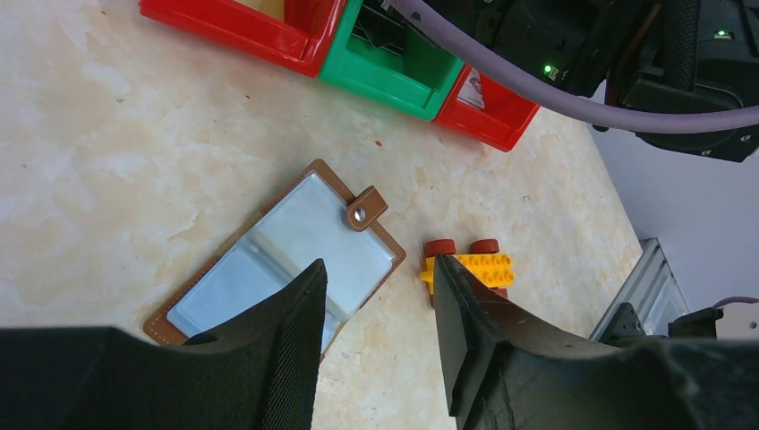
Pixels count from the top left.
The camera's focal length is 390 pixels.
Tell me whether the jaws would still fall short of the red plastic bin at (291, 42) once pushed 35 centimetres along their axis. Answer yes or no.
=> no
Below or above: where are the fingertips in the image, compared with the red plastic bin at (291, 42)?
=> below
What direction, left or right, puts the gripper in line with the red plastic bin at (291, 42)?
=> left
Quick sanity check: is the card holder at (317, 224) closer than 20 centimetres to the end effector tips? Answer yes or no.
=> yes
